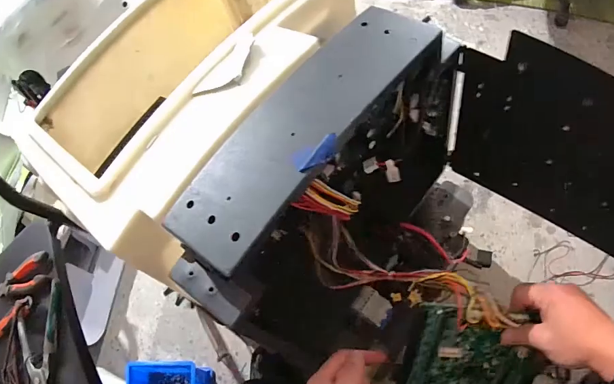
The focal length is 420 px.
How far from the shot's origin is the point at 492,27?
120.3cm

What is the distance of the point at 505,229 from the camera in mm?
836

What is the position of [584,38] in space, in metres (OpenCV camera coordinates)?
(0.841, -0.563, 1.095)

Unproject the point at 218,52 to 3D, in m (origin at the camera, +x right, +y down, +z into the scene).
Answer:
(-0.093, -0.142, 0.401)

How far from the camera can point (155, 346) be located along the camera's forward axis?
0.935 meters

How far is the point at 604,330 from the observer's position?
27.1cm

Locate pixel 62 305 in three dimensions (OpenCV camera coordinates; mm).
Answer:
(-349, 128, 500)

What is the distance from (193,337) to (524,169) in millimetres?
784

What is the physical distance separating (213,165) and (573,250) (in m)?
0.797

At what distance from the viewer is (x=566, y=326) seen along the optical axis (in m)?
0.288

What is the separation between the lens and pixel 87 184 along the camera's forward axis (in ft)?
1.226

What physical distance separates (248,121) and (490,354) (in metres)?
0.316

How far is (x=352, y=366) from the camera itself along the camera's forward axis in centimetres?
34.4

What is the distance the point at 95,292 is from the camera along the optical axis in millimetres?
1081

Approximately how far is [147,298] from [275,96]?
2.691 feet

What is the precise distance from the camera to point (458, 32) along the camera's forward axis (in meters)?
1.214
